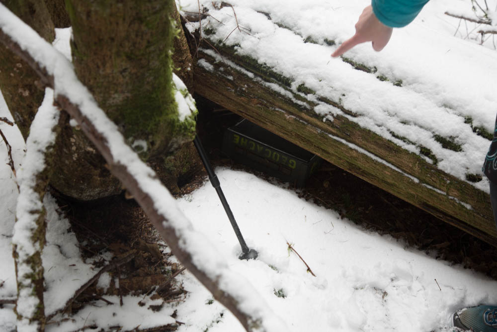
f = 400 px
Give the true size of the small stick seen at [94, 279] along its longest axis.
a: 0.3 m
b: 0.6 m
a
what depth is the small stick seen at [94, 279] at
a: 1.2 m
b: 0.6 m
a
